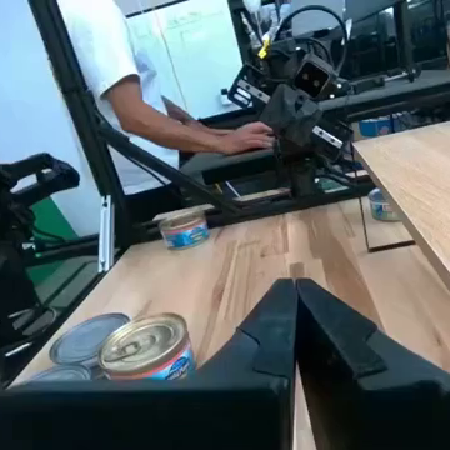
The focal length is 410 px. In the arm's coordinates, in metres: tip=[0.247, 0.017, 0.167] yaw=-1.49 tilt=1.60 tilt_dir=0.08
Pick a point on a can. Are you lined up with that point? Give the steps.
Can: at (145, 354)
Going straight down, the gripper lands at: (329, 438)
Gap right in the image ≈ -0.149 m
Gap up in the image ≈ 0.208 m
Image right, in the arm's axes = (cos(yaw), sin(yaw)) = (cos(-1.49), sin(-1.49)) = (0.081, -0.997)
Image up, in the arm's axes = (-sin(yaw), cos(yaw)) = (0.997, 0.081)
Move = gap right * image right + gap up * image up = -0.149 * (0.081, -0.997) + 0.208 * (0.997, 0.081) = (0.195, 0.165) m
Target = tip + move = (0.247, 0.017) + (0.195, 0.165) = (0.442, 0.182) m
Distance to move = sqrt(0.195^2 + 0.165^2) = 0.255 m
Lined up (within 0.02 m)? 0.255 >= 0.02, so no
